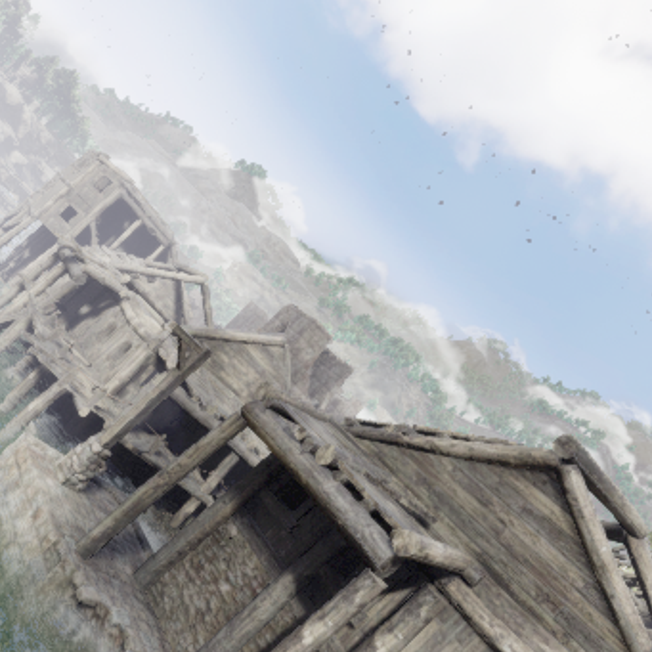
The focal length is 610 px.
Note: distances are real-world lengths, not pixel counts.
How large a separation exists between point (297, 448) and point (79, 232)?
98.5 feet

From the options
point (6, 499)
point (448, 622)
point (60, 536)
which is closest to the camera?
point (448, 622)

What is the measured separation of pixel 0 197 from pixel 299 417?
69.2 m

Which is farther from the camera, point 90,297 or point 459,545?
point 90,297

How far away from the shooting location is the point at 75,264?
80.9ft

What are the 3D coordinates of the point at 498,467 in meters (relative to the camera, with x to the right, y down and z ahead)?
(3.20, 2.73, 12.30)

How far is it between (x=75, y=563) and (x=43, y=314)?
1418 centimetres

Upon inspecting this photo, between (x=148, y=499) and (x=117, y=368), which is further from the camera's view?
(x=117, y=368)

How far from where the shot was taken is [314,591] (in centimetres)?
1227

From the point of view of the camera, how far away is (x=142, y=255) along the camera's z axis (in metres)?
41.0

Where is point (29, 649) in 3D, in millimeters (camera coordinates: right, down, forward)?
(-5414, 5875, 10462)

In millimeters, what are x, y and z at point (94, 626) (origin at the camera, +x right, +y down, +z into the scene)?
(-4646, 5976, 11628)

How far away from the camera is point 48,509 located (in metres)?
12.5

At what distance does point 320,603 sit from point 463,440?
4.37 meters

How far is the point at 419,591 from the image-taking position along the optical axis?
11.4 m

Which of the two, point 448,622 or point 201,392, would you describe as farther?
point 201,392

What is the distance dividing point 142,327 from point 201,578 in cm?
1132

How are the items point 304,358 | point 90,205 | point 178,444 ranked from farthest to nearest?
point 304,358
point 90,205
point 178,444

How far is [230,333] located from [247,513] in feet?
34.0

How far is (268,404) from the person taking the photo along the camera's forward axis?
41.7 feet

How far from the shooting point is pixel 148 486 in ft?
41.2

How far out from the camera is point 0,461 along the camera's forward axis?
553 inches

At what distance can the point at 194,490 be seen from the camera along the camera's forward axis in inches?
844
